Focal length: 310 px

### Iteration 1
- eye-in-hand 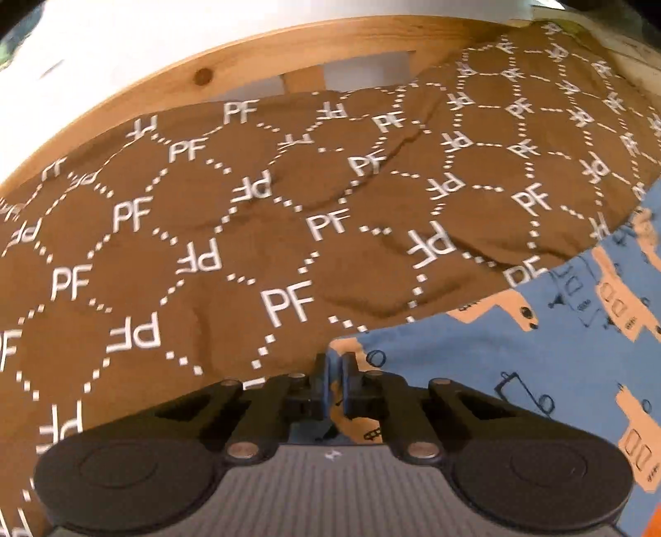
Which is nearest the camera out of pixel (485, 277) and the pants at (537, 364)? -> pants at (537, 364)
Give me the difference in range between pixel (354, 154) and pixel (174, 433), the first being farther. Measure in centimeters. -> 18.2
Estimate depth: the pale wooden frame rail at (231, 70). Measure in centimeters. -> 24.3

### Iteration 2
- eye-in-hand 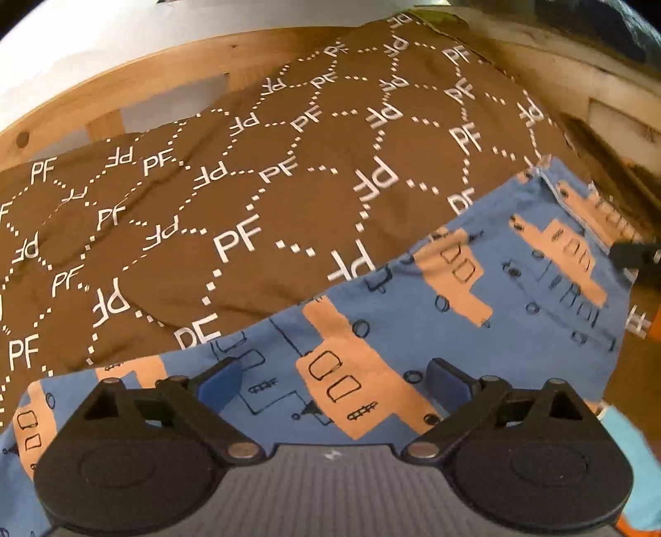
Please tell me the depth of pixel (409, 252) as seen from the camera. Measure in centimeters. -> 17.9
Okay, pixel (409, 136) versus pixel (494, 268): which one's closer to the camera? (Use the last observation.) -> pixel (494, 268)
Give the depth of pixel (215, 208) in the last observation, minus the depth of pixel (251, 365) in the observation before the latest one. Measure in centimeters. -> 4.4

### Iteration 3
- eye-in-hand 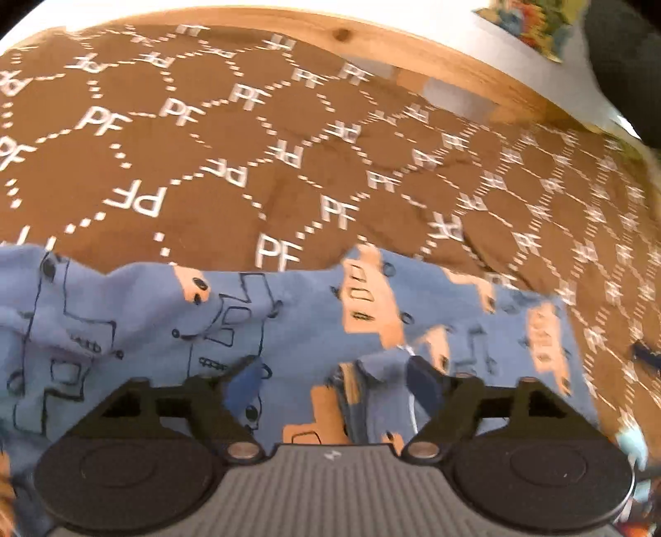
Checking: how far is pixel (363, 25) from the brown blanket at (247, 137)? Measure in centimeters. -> 22.3

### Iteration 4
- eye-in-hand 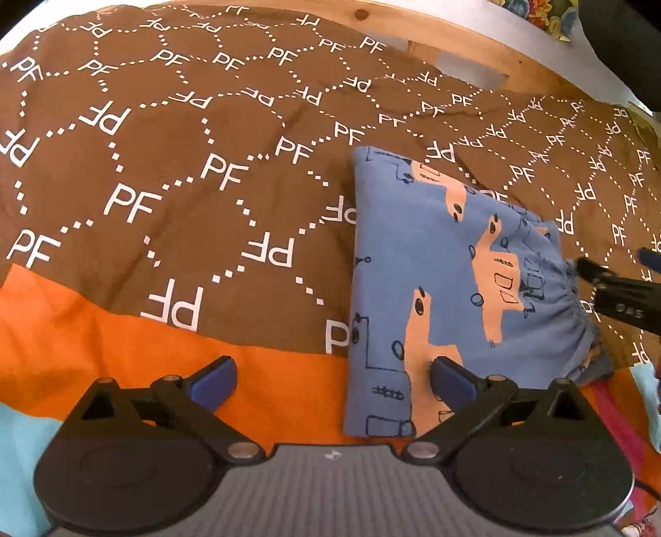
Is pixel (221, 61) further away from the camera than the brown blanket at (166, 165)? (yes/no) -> Yes
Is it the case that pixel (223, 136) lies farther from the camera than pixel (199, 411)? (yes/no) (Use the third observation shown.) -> Yes
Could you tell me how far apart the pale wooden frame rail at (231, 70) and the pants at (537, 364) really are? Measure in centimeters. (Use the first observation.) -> 35.2
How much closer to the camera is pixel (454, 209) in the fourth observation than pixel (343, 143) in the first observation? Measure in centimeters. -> 7.4
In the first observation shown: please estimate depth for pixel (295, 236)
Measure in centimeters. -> 21.0
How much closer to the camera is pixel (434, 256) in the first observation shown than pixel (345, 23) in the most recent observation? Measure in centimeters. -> 13.9
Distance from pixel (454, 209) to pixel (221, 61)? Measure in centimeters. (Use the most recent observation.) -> 27.5
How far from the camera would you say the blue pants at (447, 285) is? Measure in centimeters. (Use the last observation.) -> 16.2
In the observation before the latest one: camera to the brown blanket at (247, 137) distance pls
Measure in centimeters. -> 22.5
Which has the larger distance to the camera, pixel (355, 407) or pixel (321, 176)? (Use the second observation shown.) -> pixel (321, 176)
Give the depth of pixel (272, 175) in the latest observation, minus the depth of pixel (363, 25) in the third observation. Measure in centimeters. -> -5.0
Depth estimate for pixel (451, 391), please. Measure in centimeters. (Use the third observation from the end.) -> 10.5
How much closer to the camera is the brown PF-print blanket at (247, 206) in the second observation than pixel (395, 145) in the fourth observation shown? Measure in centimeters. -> 8.4
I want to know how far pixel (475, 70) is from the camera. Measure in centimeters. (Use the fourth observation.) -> 37.6
